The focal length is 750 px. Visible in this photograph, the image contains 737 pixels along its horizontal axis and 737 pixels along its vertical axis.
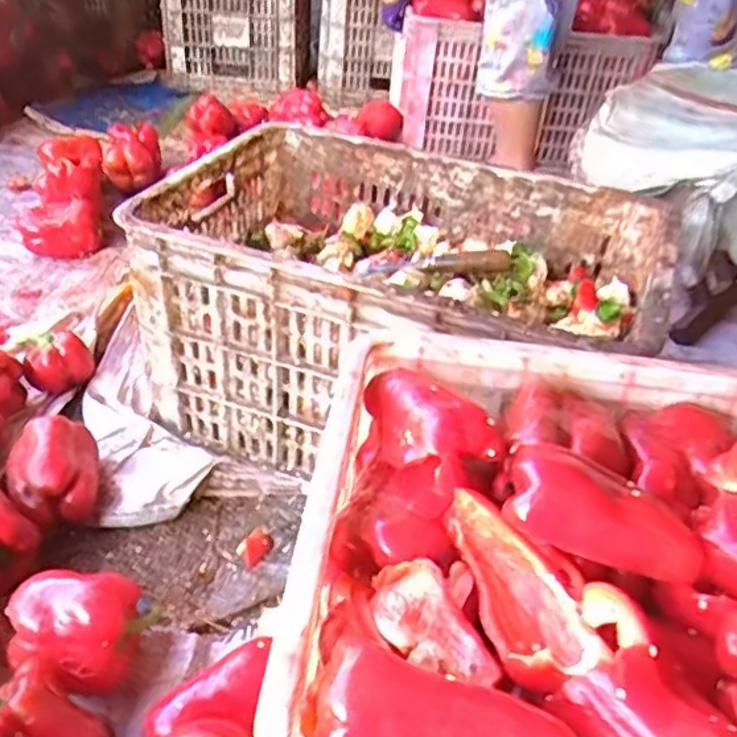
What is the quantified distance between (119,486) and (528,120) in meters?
1.152

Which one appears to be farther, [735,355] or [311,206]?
[735,355]

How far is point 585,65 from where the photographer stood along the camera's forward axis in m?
1.630

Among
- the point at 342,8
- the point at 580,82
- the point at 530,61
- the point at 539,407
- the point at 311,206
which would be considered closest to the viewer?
the point at 539,407

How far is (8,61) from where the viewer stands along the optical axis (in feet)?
6.646

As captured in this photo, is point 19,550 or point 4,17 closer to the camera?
point 19,550

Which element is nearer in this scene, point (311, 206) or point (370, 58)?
point (311, 206)

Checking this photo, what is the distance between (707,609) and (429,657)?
0.172 m

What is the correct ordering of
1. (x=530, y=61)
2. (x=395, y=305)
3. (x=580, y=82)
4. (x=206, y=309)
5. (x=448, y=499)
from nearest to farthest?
(x=448, y=499) → (x=395, y=305) → (x=206, y=309) → (x=530, y=61) → (x=580, y=82)

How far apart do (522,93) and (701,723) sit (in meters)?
1.192

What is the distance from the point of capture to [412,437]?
499mm

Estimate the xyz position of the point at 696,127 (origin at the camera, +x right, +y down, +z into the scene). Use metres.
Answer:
(0.473, -0.348, 1.087)

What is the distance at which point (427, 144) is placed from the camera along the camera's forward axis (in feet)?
5.606

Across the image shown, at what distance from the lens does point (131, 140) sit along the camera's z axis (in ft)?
4.559

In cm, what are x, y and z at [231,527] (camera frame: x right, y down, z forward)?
(-14.3, 16.6, 78.6)

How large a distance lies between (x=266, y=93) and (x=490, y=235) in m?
1.280

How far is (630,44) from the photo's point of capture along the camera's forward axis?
164.6cm

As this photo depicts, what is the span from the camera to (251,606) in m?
0.701

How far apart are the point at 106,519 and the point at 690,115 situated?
0.975 m

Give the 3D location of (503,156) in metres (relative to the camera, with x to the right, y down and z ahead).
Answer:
(0.307, -0.481, 1.709)

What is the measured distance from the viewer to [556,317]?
0.885 m

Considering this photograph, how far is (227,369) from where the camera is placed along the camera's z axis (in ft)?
2.631

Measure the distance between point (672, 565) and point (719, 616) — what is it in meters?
0.037
